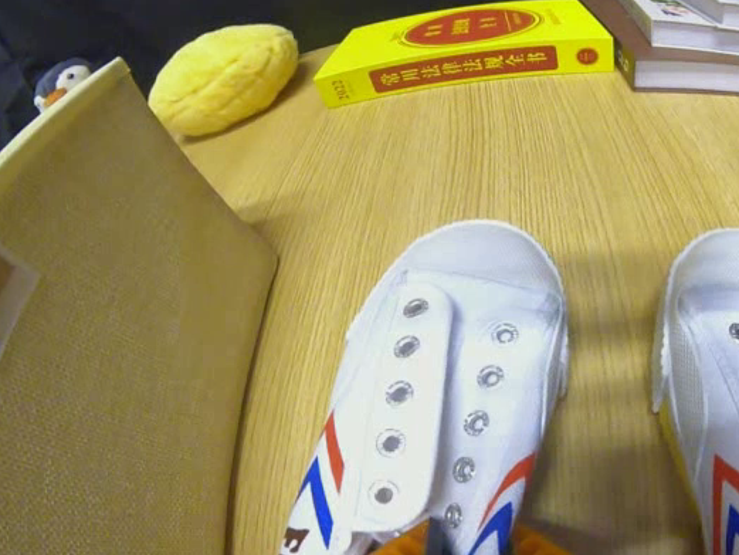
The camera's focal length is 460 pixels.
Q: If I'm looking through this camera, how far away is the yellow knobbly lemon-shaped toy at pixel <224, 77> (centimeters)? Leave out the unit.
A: 42.1
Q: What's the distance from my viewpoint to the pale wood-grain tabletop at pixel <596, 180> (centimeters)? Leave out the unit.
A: 24.8
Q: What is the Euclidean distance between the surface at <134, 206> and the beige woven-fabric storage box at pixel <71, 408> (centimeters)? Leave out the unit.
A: 9.8
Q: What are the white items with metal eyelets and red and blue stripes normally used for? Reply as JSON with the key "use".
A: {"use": "wearing on the feet"}
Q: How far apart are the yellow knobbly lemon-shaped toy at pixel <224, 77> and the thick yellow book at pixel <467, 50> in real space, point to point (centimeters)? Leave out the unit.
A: 23.8
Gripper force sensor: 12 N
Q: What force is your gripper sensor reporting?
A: My gripper force sensor is reporting 12 N.
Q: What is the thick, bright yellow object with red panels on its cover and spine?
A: It is a thick book with Chinese writing on it.
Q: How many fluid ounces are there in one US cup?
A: 8 fluid ounces
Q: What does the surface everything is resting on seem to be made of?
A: Wood or wood-look laminate
